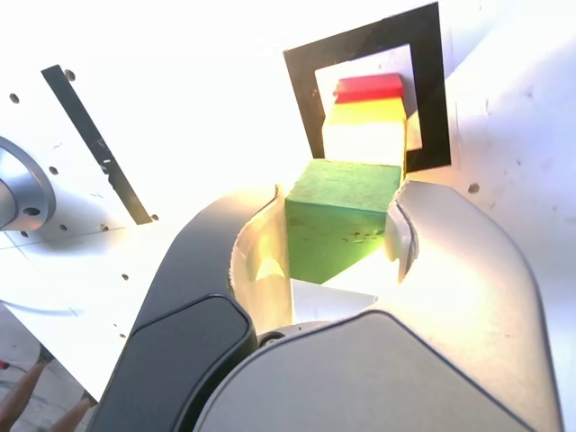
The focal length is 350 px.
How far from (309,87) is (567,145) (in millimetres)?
176

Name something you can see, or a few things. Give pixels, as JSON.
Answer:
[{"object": "green cube", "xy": [337, 238]}]

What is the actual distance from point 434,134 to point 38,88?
1.025 feet

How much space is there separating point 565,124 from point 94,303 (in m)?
0.497

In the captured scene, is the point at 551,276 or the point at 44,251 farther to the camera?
the point at 44,251

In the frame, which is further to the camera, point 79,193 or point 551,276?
point 79,193

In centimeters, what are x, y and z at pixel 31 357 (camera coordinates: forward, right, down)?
(230.3, -167.8, 93.5)

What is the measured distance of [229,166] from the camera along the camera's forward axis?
28.9cm

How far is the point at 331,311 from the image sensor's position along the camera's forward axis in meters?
0.357

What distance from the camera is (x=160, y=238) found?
35.1 centimetres

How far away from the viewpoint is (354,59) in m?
0.228

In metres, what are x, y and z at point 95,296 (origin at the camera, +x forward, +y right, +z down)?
(0.427, -0.232, 0.098)

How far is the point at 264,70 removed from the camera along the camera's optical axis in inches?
9.57

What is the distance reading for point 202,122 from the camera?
273 millimetres

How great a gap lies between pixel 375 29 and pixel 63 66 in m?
0.234

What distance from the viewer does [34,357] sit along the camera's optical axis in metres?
2.281

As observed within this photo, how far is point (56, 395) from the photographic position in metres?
2.070
